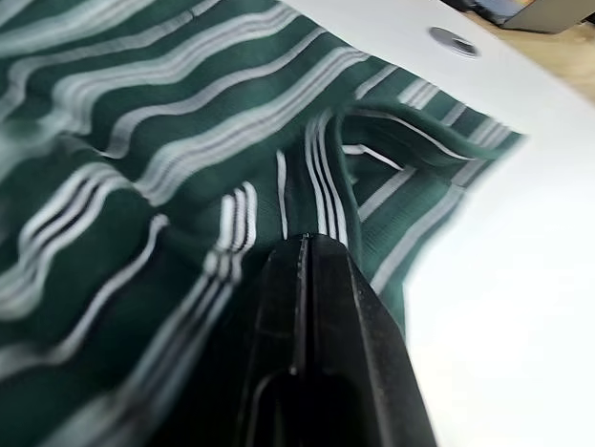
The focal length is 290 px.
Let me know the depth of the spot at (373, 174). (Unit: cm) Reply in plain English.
From the viewpoint of this photo, the spot at (373, 174) is 12.0 cm away.

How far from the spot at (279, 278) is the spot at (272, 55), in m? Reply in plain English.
The distance from the spot at (272, 55) to the spot at (279, 278) is 0.116 m.

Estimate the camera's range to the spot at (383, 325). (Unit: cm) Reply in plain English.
Measured from the camera, the spot at (383, 325) is 5.8 cm away.

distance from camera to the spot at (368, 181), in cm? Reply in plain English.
Measured from the camera, the spot at (368, 181) is 11.7 cm away.

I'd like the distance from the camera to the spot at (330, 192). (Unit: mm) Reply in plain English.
The camera is separated from the spot at (330, 192) by 106 mm.

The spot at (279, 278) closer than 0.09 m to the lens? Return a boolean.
true

